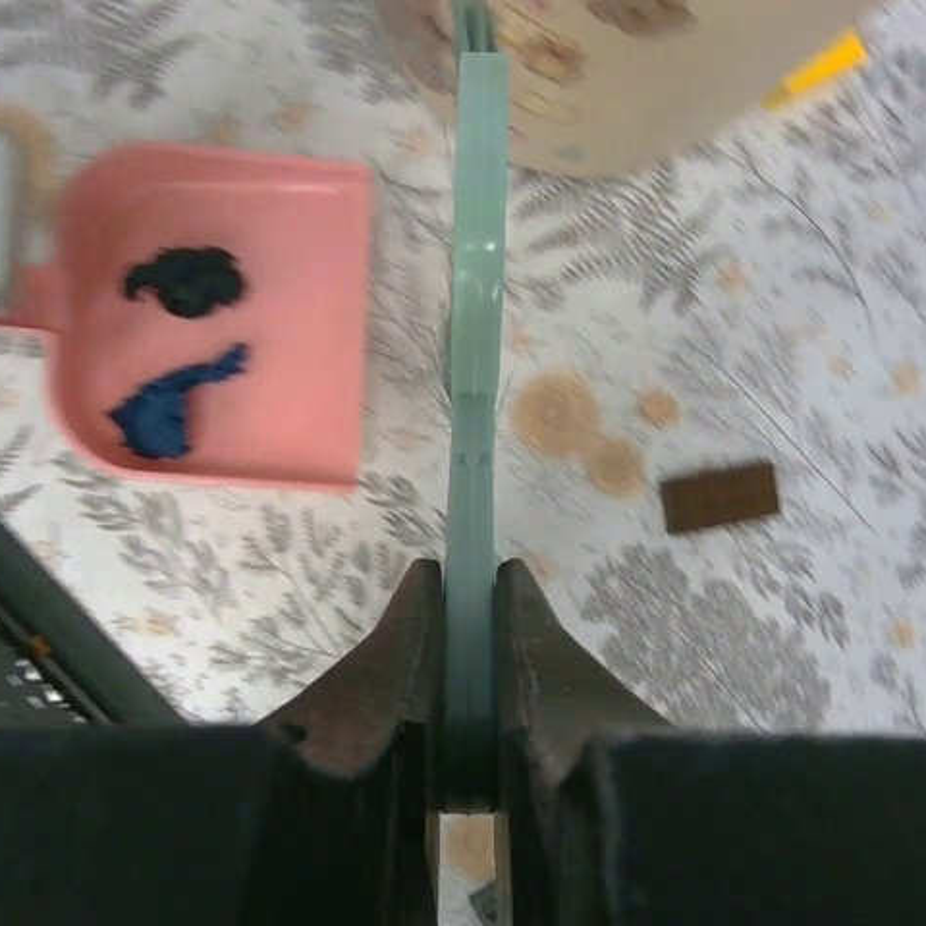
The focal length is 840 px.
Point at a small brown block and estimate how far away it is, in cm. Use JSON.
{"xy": [730, 496], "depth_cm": 43.0}
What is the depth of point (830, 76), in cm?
43.0
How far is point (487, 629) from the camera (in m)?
0.109
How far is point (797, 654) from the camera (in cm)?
45.1
